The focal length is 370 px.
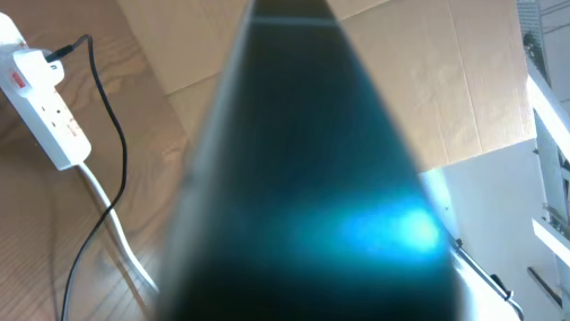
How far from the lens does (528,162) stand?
3.376 m

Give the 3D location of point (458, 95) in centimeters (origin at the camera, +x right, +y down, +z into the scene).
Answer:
(38.3, -14.3, 82.3)

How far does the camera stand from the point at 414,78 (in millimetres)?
817

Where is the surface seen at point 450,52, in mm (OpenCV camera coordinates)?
(351, -228, 789)

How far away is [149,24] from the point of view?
2.684 ft

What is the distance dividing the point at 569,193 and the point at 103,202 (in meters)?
3.846

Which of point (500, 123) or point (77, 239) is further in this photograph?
point (500, 123)

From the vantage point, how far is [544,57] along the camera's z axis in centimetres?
275.4

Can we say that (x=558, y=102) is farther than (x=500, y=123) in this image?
Yes

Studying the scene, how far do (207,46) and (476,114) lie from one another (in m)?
0.627

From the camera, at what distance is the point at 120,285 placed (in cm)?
51.4

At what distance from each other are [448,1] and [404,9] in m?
0.086

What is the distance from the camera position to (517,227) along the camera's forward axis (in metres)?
3.637

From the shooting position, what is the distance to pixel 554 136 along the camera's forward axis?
269.5cm

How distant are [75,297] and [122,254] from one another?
0.111 m

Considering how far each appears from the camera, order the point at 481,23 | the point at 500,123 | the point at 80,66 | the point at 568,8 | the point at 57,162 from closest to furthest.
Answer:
the point at 57,162 < the point at 80,66 < the point at 481,23 < the point at 500,123 < the point at 568,8

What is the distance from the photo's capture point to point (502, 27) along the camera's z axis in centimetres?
76.3

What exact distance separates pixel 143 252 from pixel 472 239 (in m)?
3.825

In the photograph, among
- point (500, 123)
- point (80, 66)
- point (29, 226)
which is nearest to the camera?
point (29, 226)

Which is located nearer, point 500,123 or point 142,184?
point 142,184

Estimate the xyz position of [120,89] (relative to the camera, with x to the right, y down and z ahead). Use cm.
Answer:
(-31.5, -13.4, 68.8)

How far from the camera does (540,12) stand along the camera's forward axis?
264.9cm

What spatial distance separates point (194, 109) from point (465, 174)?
10.575 feet
